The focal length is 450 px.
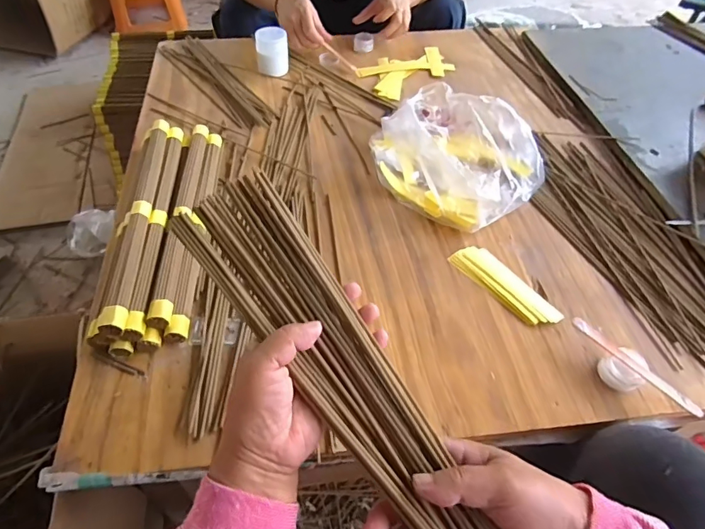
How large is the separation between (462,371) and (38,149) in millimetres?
1323

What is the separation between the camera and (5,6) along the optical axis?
4.544 feet

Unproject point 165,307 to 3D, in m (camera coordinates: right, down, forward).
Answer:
(-0.187, 0.042, 0.435)

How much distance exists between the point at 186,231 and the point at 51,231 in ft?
3.097

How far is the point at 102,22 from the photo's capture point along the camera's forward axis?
158.5cm

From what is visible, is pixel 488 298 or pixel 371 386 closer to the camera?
pixel 371 386

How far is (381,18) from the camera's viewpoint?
786 mm

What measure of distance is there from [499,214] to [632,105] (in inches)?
14.28

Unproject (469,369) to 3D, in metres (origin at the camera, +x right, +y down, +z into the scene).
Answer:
(0.115, 0.104, 0.466)

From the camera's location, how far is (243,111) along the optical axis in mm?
689

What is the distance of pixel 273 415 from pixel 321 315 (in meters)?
0.079

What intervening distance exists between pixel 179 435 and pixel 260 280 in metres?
0.178

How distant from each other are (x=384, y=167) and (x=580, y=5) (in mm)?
1967

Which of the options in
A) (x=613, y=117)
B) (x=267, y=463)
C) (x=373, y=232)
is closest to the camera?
(x=267, y=463)

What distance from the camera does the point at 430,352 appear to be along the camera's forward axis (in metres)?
0.476

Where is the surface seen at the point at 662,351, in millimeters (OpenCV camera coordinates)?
(318, 89, 501)

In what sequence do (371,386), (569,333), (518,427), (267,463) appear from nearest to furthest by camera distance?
(267,463) → (371,386) → (518,427) → (569,333)

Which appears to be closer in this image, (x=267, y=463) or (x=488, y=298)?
(x=267, y=463)

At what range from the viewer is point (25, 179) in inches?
44.39

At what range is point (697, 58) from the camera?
830 mm

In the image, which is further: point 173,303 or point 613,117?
point 613,117

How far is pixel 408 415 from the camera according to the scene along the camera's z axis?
32.0cm

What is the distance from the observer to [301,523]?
747mm
